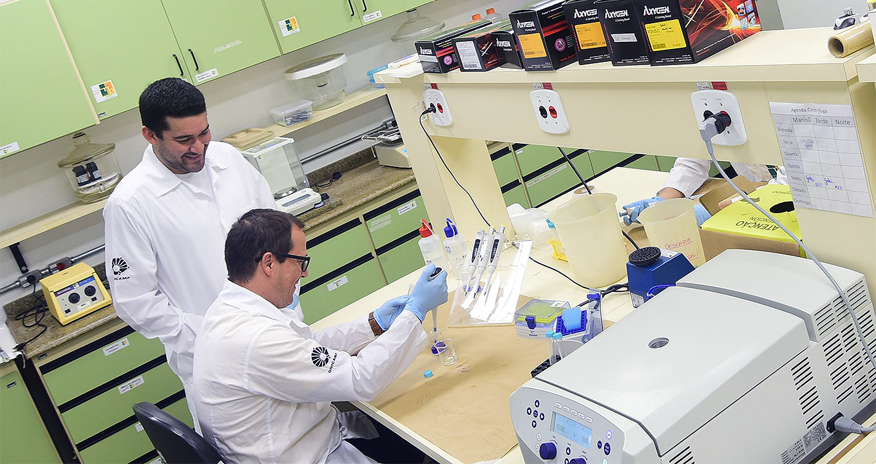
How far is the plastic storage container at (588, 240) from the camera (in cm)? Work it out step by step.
Edge pixels: (578, 197), (604, 287)
Physical size ≈ 25.0 cm
Size in the image = sqrt((604 - 578)^2 + (287 - 197)^2) = 94 px
Focal length ≈ 710 px
Depth = focal length * physical size / size in the image = 710 * 25.0 / 94 = 188.8 cm
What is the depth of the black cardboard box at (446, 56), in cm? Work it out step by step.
Edge pixels: (415, 49), (491, 22)
Physical size ≈ 23.1 cm
Size in the image = sqrt((491 - 415)^2 + (49 - 22)^2) = 81 px
Depth = focal length * physical size / size in the image = 710 * 23.1 / 81 = 202.5 cm
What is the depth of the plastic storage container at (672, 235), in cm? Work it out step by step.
Edge pixels: (681, 198), (696, 267)
Physical size ≈ 17.6 cm
Size in the image = sqrt((696 - 681)^2 + (267 - 198)^2) = 71 px
Depth = focal length * physical size / size in the image = 710 * 17.6 / 71 = 176.0 cm
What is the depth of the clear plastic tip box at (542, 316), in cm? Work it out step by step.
Edge pixels: (520, 307), (570, 307)
Physical size ≈ 11.4 cm
Size in the image = 570 - 520 = 50 px
Depth = focal length * physical size / size in the image = 710 * 11.4 / 50 = 161.9 cm
